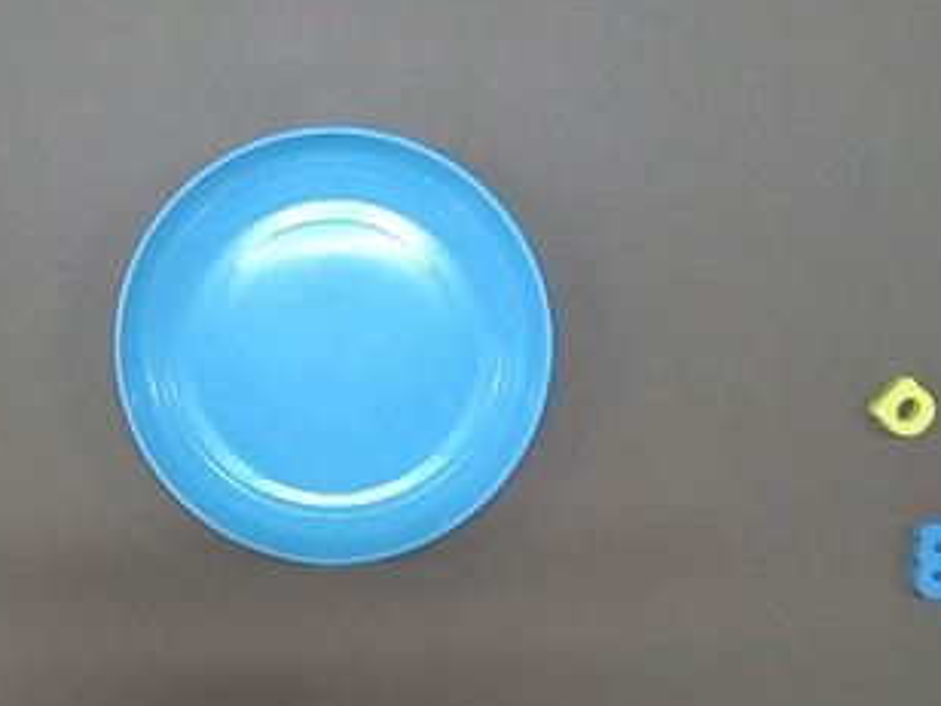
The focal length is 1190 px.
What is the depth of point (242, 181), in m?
0.542
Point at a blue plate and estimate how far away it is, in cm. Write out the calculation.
Location: (334, 349)
Opposite edges: (117, 346), (551, 346)
Apparent size = 551 - 117 = 434 px
Physical size: about 19.7 cm
Depth = focal length * physical size / apparent size = 1190 * 19.7 / 434 = 54.0 cm
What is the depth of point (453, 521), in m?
0.546
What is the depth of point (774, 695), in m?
0.575
